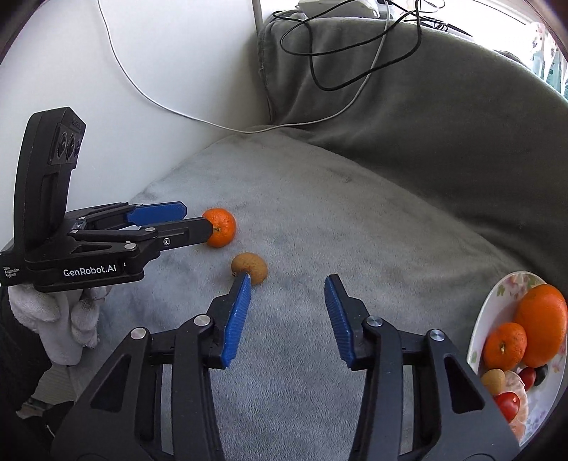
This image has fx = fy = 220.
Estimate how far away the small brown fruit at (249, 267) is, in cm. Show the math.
Actual size: about 3.0 cm
Edges: (233, 259), (266, 275)
Size in pixels = sqrt((266 - 233)^2 + (275 - 259)^2) = 37 px
Distance = focal length * actual size / size in pixels = 220 * 3.0 / 37 = 17.8 cm
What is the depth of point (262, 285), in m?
0.178
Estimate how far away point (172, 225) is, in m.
0.132
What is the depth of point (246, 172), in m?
0.279
